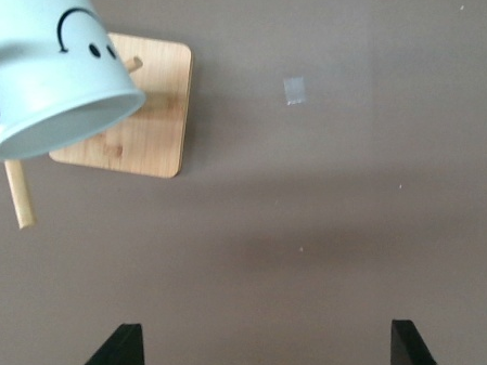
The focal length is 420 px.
Is the cup to your left, gripper-wise? Return a boolean.
True
How far away along the pointing direction is the cup from the gripper fingertips? In inches, please. Digits only.
2.9
